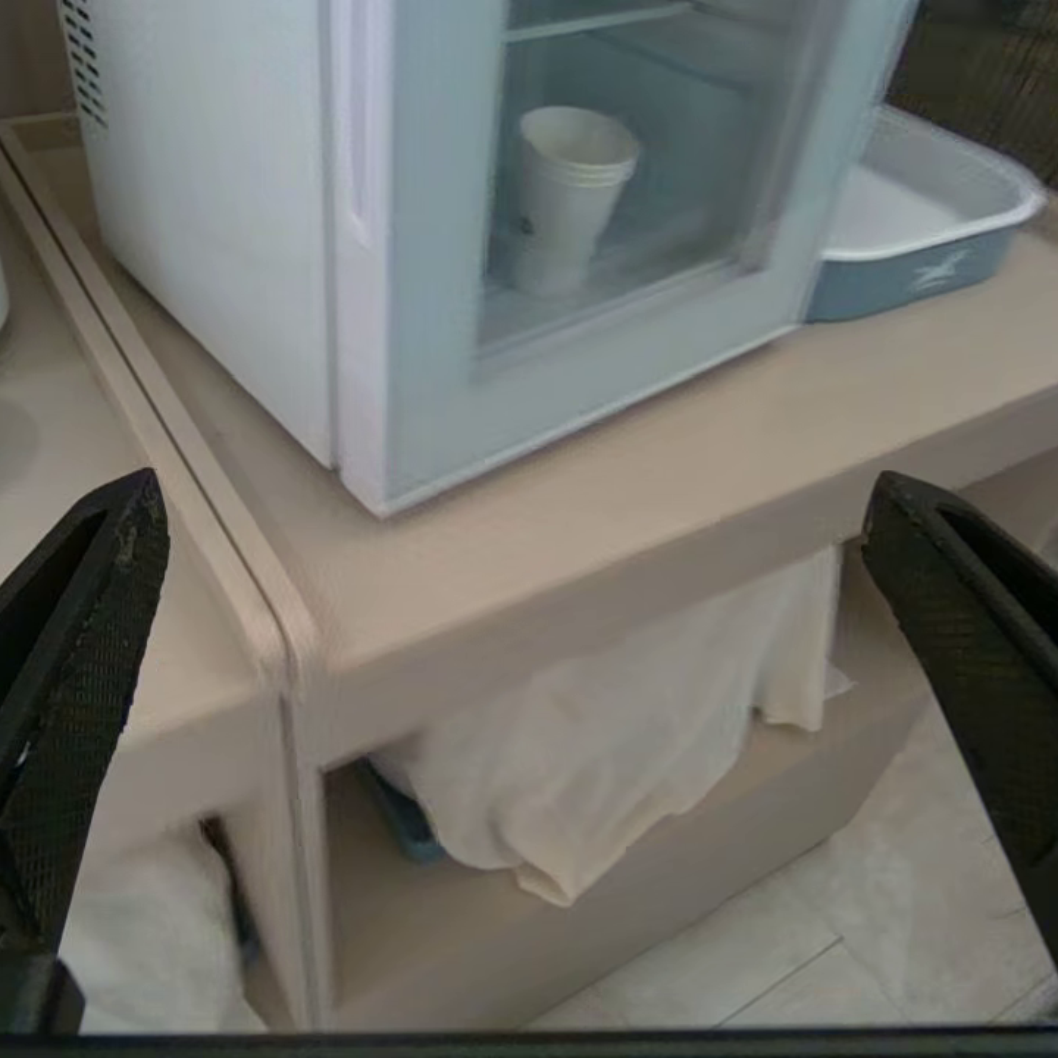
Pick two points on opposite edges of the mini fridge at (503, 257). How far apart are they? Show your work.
Actual span: about 49.0 cm
Edges: (118, 257), (817, 257)
Apparent span = 817 - 118 = 699 px
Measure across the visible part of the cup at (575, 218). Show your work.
Actual span: about 10.9 cm
Edges: (573, 290), (580, 109)
Apparent span = sqrt((580 - 573)^2 + (290 - 109)^2) = 181 px
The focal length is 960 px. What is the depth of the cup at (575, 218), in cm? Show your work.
Distance from the camera = focal length * actual span / apparent span = 960 * 10.9 / 181 = 57.8 cm
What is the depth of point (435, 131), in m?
0.401
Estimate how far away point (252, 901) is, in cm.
76.1
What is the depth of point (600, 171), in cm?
55.5
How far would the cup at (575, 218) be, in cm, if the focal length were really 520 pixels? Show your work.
Distance from the camera = focal length * actual span / apparent span = 520 * 10.9 / 181 = 31.3 cm
